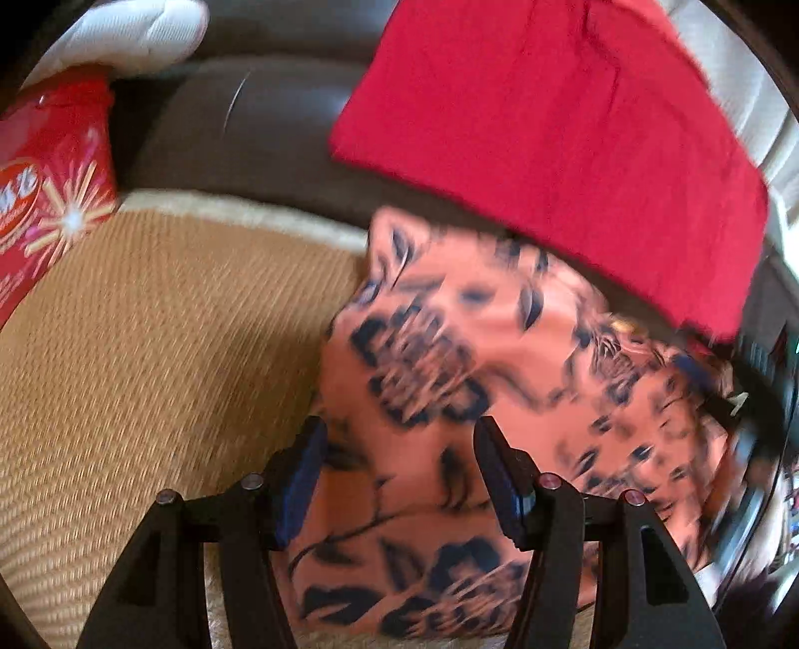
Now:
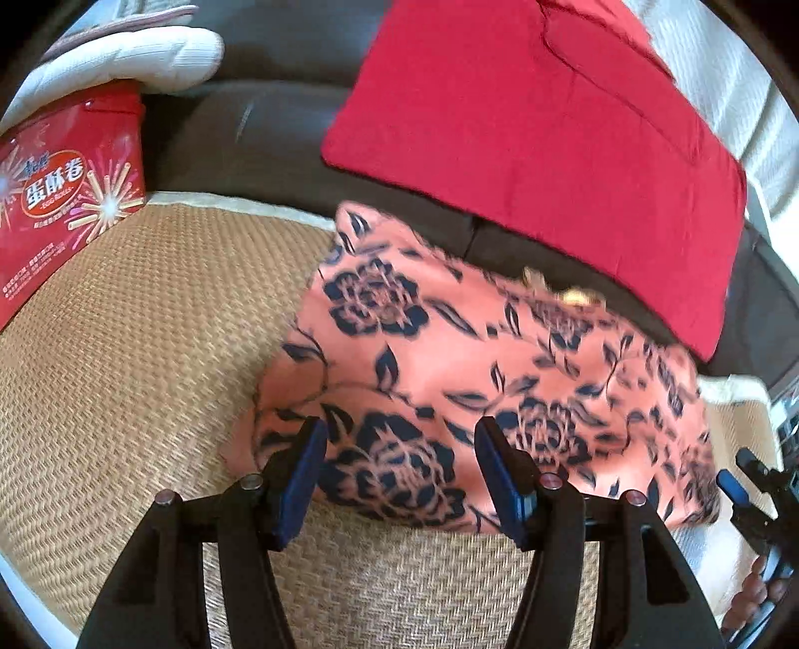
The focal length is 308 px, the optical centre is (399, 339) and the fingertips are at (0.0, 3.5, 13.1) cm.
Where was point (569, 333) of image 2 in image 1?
[622, 385]
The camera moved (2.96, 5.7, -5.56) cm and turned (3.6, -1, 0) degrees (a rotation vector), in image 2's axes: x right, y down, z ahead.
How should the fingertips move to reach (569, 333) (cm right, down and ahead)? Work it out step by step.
Match in image 1: (622, 385)
Lens distortion: too large to triangulate
Estimated depth ≈ 27.7 cm
Right of the camera ≈ 17.2 cm
Down from the camera ≈ -0.6 cm
Offset = (right, down, depth) - fingertips = (17.2, -0.6, 27.7) - (0.0, 3.5, 13.1) = (17.2, -4.1, 14.6) cm
Between the fingers? no
